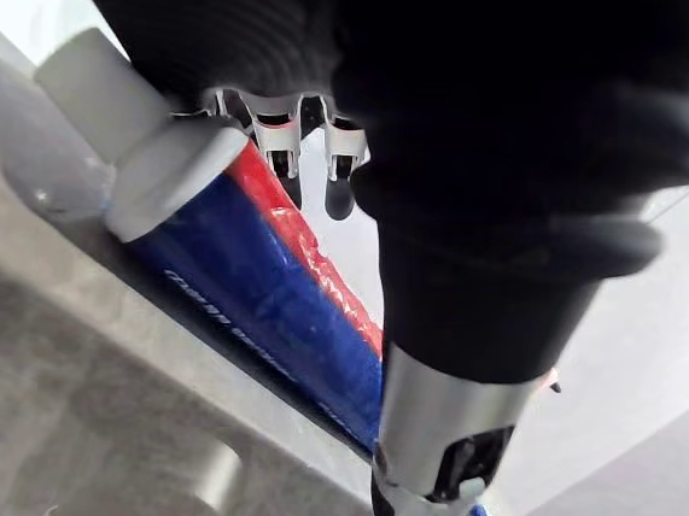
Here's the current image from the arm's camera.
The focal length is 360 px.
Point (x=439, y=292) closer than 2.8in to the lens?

yes

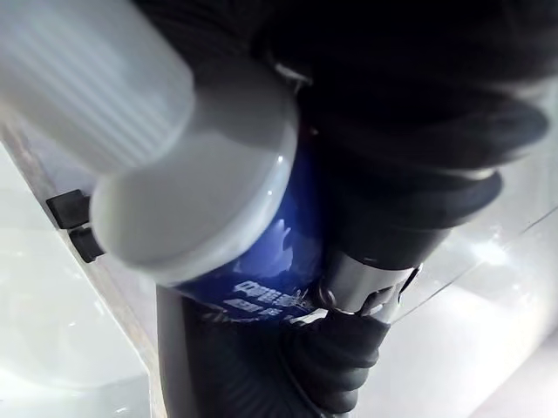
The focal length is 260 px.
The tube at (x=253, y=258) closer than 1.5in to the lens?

no

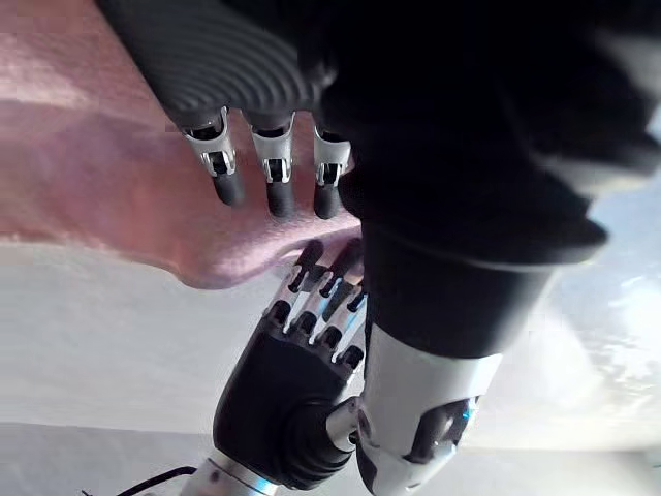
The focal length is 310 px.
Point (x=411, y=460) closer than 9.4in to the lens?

yes

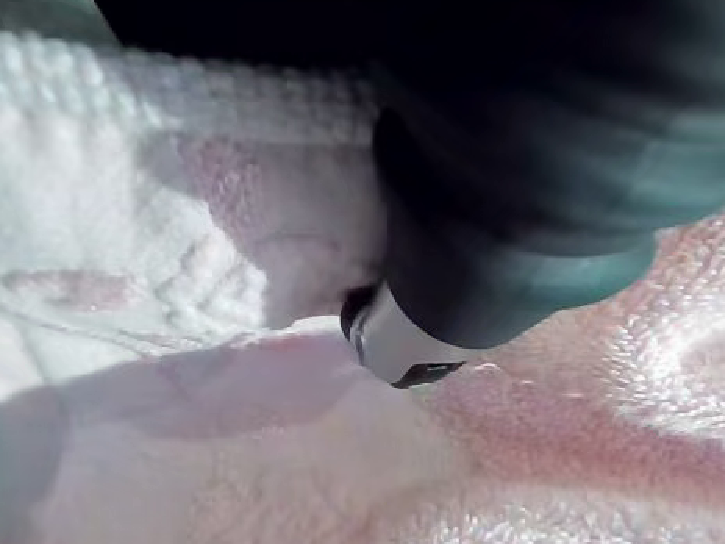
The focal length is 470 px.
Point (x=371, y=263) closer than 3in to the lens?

no

